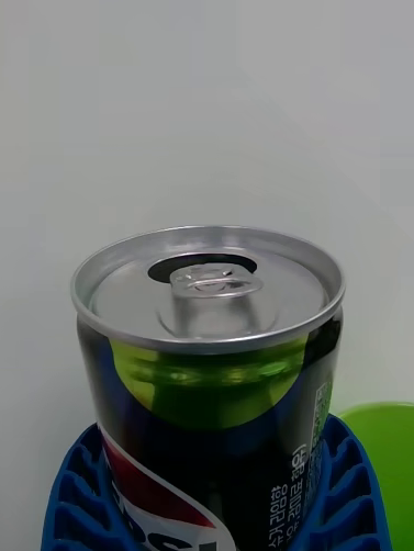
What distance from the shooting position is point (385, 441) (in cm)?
35.3

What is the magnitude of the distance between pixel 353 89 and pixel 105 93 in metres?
0.160

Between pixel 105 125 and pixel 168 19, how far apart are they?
0.188 ft

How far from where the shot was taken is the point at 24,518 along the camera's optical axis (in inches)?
8.71

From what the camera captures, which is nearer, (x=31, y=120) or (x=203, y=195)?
(x=31, y=120)

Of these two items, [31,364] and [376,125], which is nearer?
[31,364]

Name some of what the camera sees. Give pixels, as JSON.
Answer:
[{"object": "can", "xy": [216, 408]}]

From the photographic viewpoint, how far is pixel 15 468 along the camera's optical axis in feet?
0.689

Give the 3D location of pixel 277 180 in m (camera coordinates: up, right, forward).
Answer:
(0.055, 0.041, 0.250)

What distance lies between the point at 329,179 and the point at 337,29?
0.086 metres

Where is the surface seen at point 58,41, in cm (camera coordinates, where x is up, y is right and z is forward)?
(9.3, -5.9, 17.2)

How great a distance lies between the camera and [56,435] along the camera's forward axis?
217 millimetres

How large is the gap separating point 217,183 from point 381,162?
0.456ft

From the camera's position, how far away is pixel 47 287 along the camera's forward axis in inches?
7.63

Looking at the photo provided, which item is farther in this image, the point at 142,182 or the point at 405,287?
the point at 405,287

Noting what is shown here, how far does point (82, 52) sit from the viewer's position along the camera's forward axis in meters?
0.178

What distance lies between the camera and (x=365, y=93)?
0.272 m

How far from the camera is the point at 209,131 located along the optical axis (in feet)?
0.716
